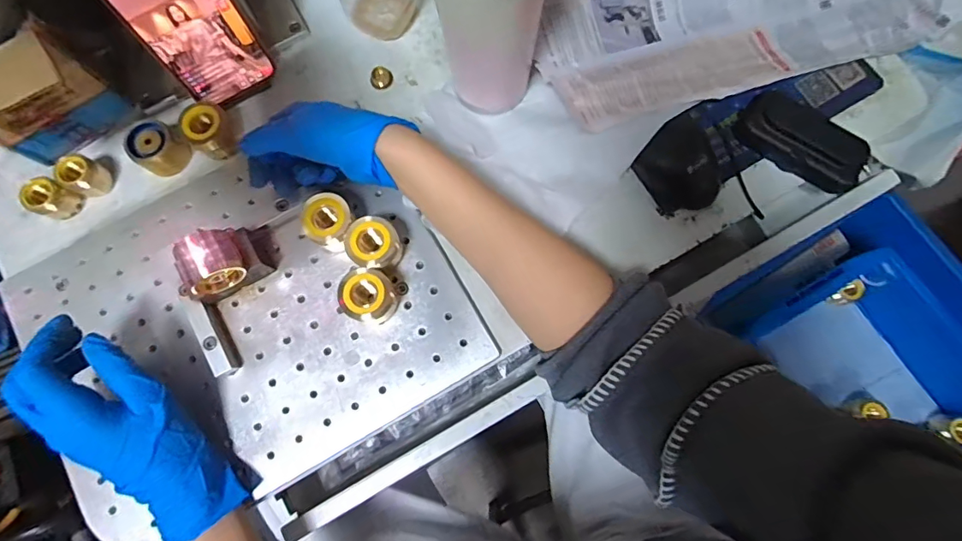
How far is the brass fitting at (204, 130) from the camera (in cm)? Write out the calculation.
Edge pixels: (179, 130), (234, 130)
Actual span ≈ 4.7 cm
Span in pixels = 234 - 179 = 55 px
Focal length ≈ 480 px
Distance = focal length × actual span / span in pixels = 480 × 4.7 / 55 = 41.0 cm
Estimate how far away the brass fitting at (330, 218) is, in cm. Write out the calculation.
Edge pixels: (332, 192), (332, 252)
Actual span ≈ 4.9 cm
Span in pixels = 252 - 192 = 60 px
Distance = focal length × actual span / span in pixels = 480 × 4.9 / 60 = 39.2 cm
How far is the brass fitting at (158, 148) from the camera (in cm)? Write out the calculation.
Edge pixels: (129, 130), (184, 169)
Actual span ≈ 5.9 cm
Span in pixels = √((184 - 129)² + (169 - 130)²) = 67 px
Distance = focal length × actual span / span in pixels = 480 × 5.9 / 67 = 42.3 cm
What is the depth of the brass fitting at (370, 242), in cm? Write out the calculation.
Edge pixels: (344, 245), (403, 245)
Actual span ≈ 4.8 cm
Span in pixels = 403 - 344 = 59 px
Distance = focal length × actual span / span in pixels = 480 × 4.8 / 59 = 39.1 cm
